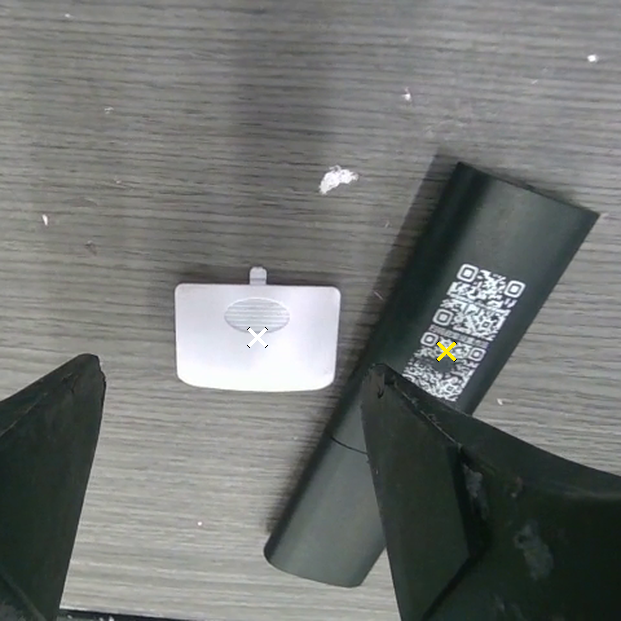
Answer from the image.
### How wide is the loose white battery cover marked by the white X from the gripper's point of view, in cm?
4.9

